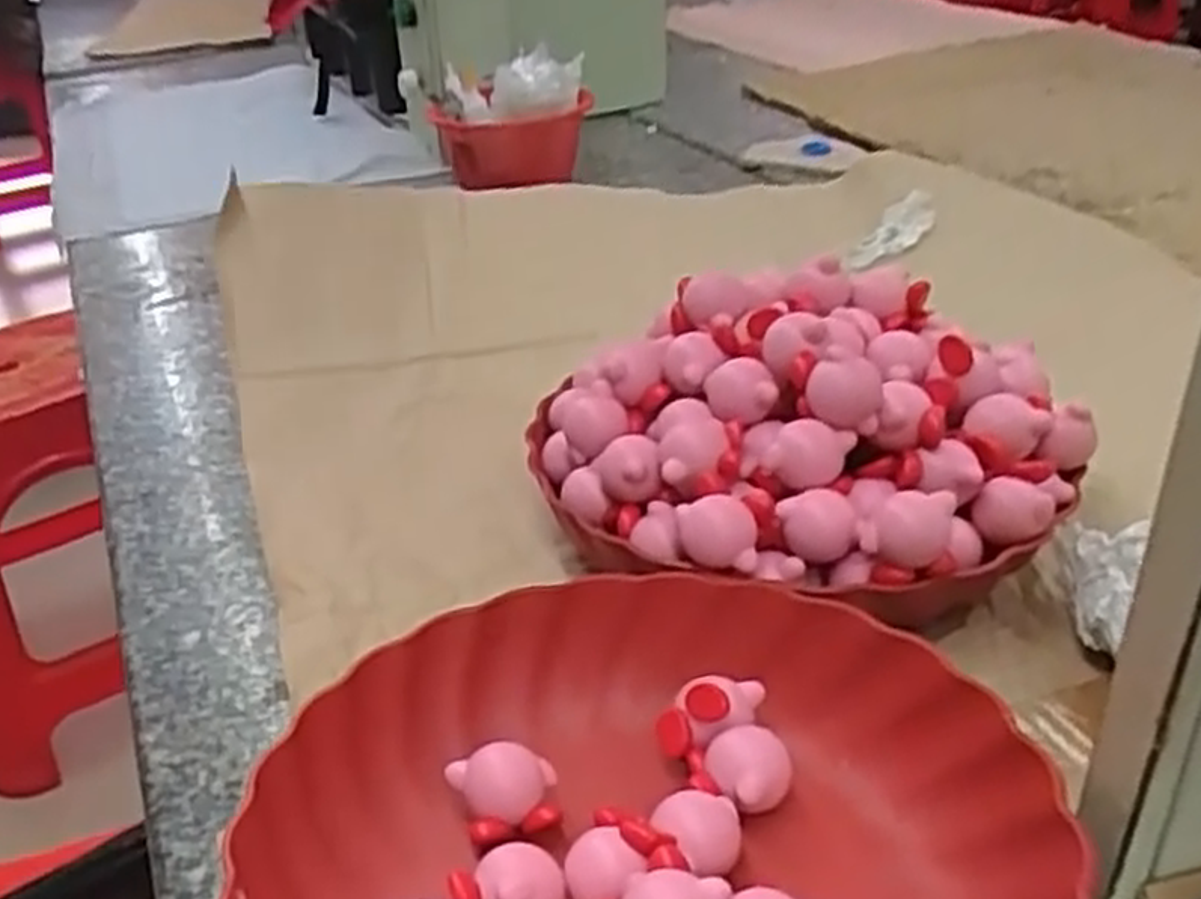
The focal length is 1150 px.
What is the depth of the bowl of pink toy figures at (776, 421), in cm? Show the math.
Opposite edges: (541, 399), (1076, 503)
Real size ≈ 24.0 cm
Size in pixels = √((1076 − 541)² + (503 − 399)²) = 545 px
Depth = focal length × real size ÷ size in pixels = 1150 × 24.0 ÷ 545 = 50.6 cm
